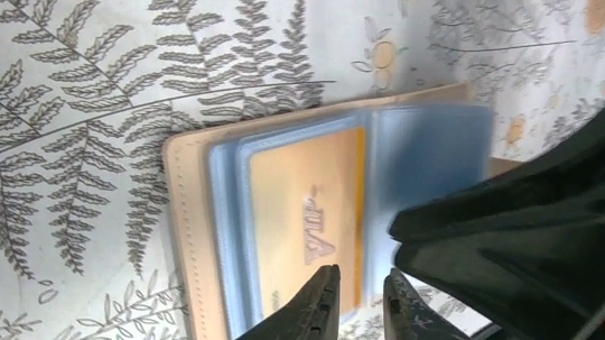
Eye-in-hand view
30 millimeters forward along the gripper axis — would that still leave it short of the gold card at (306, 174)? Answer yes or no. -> yes
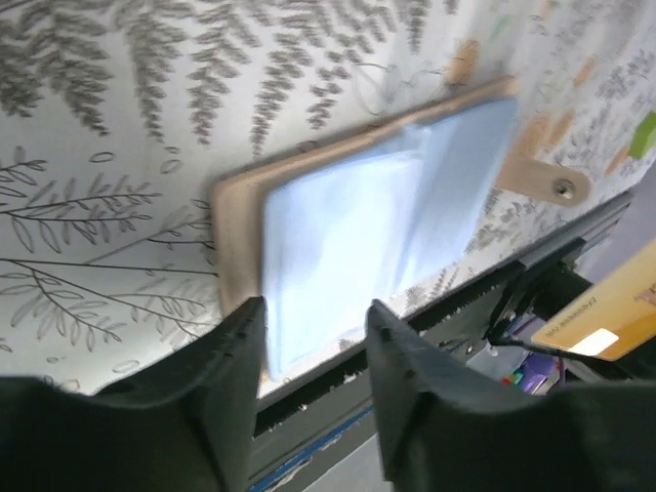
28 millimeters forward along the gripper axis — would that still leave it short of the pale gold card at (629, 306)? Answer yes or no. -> no
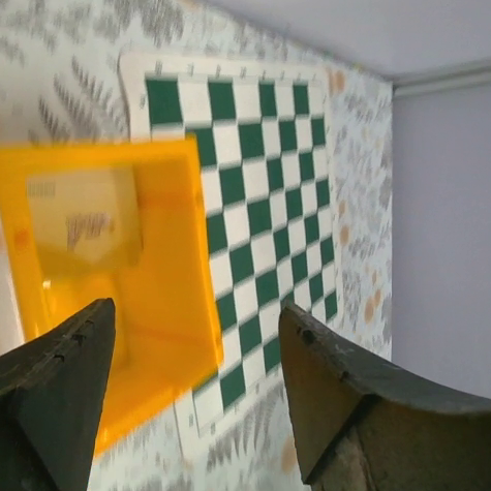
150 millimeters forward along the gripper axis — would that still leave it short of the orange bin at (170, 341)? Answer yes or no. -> no
